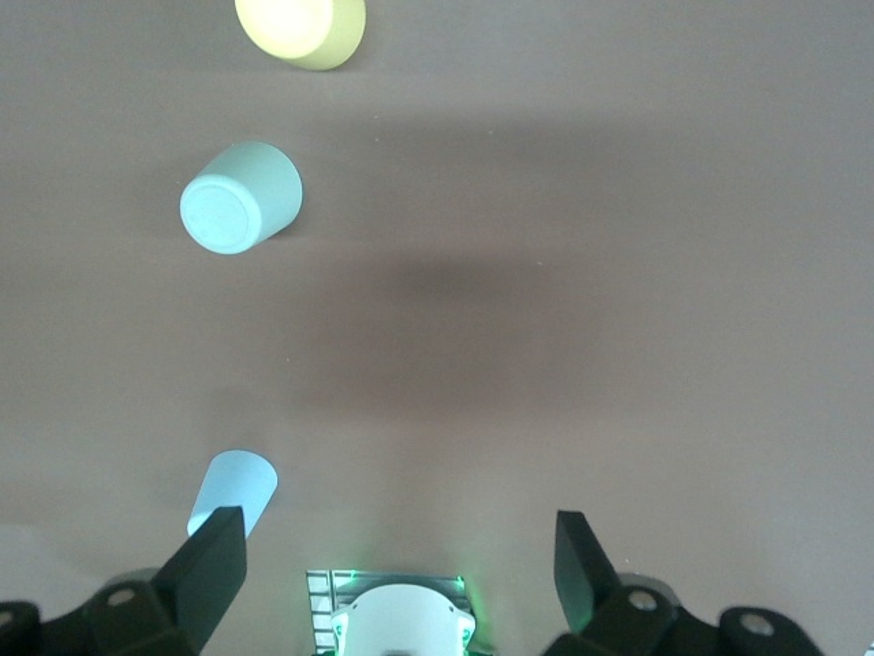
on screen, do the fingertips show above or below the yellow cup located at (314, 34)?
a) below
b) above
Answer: a
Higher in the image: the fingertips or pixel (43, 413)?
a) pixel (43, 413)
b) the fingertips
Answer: a
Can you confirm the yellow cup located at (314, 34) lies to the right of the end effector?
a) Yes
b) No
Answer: b
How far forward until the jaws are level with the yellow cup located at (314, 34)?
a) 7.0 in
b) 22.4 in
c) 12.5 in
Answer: a
